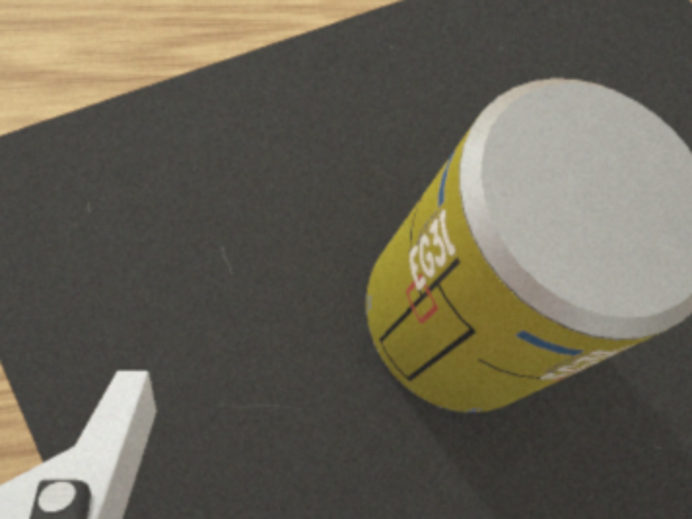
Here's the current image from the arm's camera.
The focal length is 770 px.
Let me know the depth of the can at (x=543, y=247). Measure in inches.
7.3 inches
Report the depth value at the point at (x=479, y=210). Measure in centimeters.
18.7 centimeters
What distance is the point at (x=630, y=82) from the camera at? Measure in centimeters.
35.5 centimeters
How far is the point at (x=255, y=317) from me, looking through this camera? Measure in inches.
11.0 inches
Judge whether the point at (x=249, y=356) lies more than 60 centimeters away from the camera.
no
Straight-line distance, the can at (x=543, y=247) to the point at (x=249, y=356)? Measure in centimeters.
12.5 centimeters
